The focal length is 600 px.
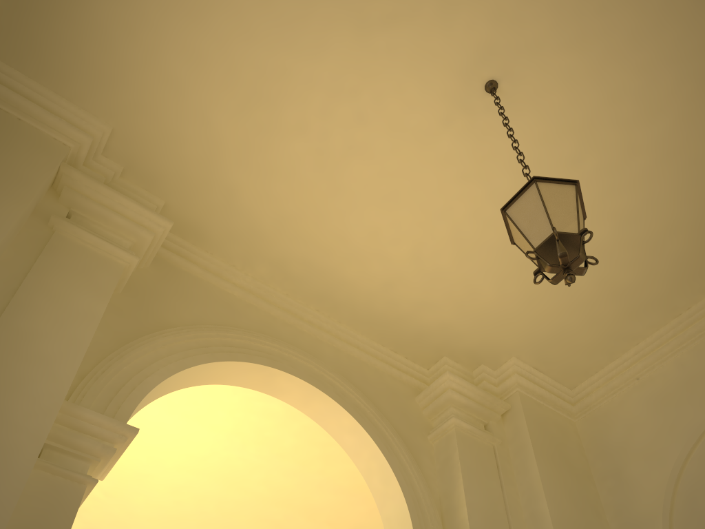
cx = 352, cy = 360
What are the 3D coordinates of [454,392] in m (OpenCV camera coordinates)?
(1.10, 0.35, 6.53)

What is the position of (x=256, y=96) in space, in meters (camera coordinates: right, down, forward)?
(-0.78, -2.13, 4.88)

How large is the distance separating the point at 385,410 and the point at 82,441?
3.23m

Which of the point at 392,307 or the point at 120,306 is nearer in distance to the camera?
the point at 120,306

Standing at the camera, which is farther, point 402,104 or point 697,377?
point 697,377

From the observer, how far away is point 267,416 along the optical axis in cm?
787

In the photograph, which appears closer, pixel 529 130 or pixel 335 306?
pixel 529 130

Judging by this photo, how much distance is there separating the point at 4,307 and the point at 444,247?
380cm

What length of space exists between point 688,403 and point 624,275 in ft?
4.85

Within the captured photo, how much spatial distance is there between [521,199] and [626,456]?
4.24 m

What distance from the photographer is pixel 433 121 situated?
16.4ft

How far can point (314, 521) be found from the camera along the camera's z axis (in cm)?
973

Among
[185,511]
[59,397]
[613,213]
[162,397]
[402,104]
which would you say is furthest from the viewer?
[185,511]

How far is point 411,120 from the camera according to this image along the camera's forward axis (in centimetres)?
500

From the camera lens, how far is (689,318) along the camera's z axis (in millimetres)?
6422

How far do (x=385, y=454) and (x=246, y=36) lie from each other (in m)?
3.76

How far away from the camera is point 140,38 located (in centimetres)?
457

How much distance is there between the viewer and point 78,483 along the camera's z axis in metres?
3.85

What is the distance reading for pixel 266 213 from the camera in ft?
18.5

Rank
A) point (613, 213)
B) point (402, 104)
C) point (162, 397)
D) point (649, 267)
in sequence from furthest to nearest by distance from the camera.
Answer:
point (162, 397) → point (649, 267) → point (613, 213) → point (402, 104)

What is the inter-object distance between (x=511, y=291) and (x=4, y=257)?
15.0ft

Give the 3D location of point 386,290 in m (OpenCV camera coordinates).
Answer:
(0.35, -0.73, 6.26)

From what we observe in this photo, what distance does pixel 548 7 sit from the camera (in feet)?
14.5
